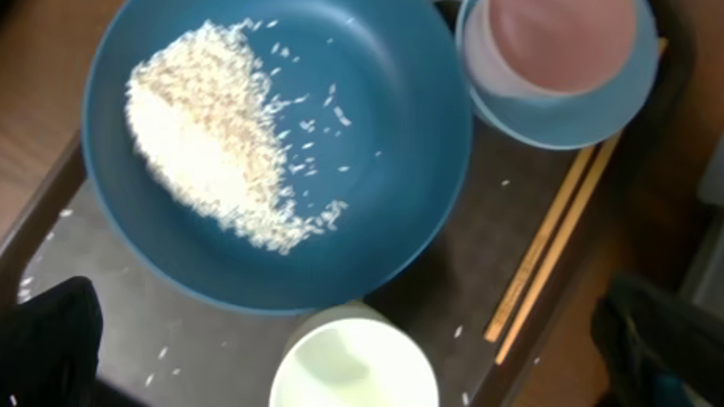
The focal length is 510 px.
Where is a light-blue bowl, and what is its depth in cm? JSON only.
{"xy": [565, 122], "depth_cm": 28.5}
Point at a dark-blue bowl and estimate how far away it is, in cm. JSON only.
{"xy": [361, 27], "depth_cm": 30.9}
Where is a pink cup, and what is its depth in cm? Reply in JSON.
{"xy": [551, 24], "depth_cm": 24.8}
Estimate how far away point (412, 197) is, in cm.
29.3
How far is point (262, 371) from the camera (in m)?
0.301
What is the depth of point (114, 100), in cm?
27.5
